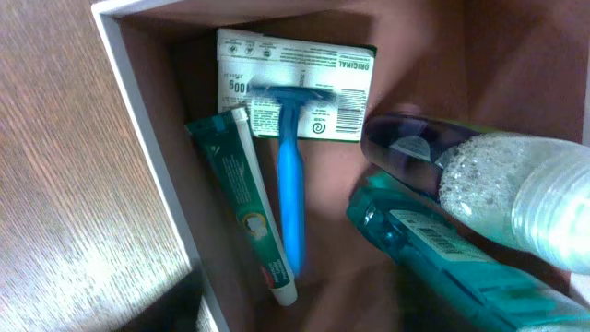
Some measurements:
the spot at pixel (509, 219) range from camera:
10.7 centimeters
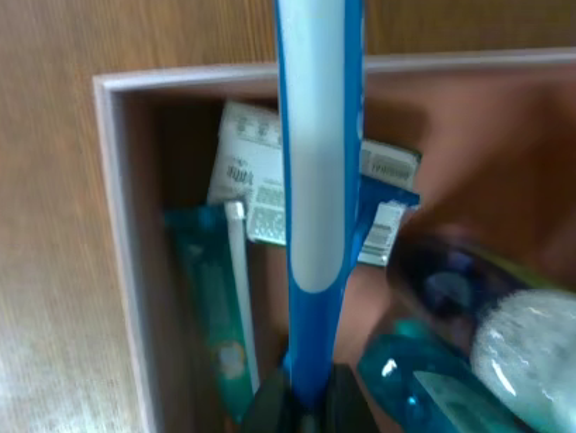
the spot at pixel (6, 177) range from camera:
20.9 centimeters
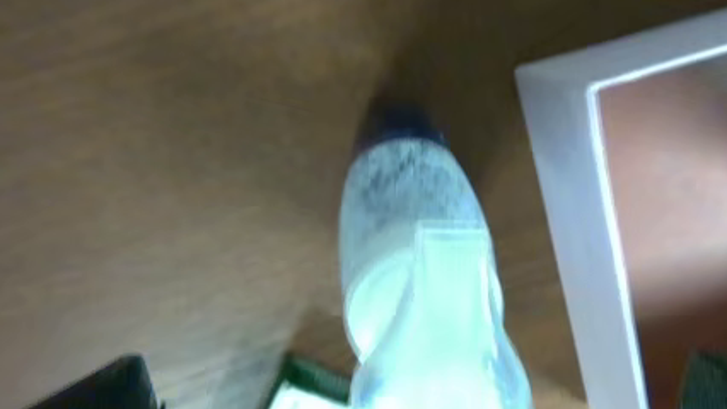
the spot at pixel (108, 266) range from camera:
28.7 centimeters
